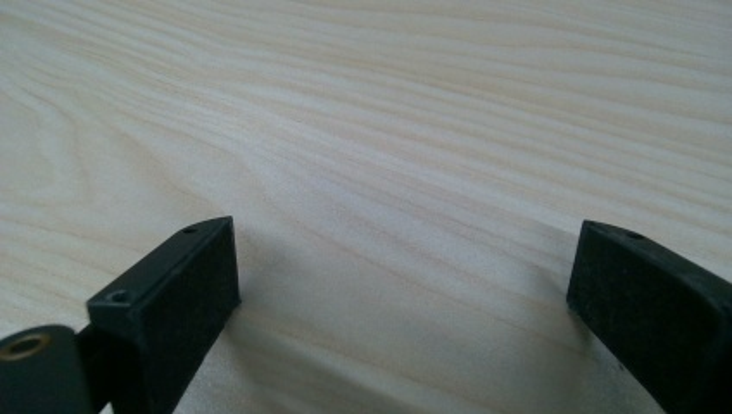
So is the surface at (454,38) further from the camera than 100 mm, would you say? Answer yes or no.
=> yes
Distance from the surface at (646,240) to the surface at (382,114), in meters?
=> approx. 0.083 m
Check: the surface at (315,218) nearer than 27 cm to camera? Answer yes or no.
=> yes
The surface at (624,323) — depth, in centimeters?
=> approx. 7.1 cm
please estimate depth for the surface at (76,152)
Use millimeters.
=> approx. 121 mm
